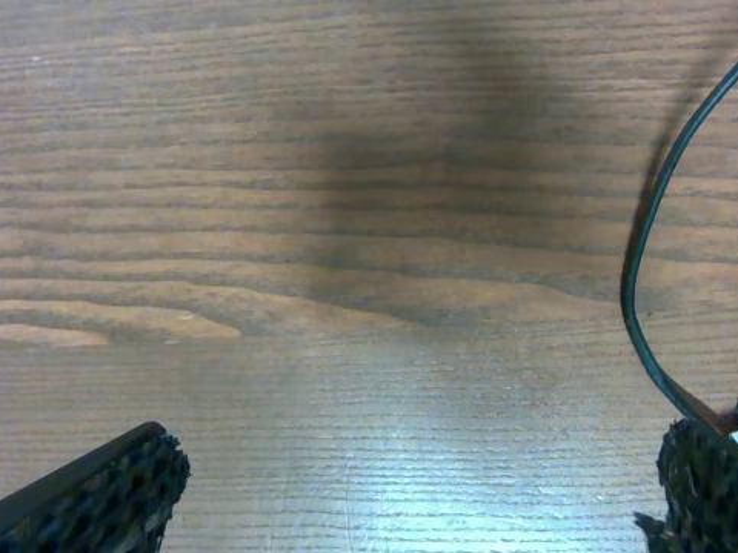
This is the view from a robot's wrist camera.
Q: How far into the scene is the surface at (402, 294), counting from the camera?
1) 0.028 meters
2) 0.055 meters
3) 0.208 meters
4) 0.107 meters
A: 3
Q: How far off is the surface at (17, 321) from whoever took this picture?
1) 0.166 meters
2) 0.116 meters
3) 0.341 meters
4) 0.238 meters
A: 4
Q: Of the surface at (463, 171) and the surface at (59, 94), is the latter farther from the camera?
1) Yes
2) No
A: 1
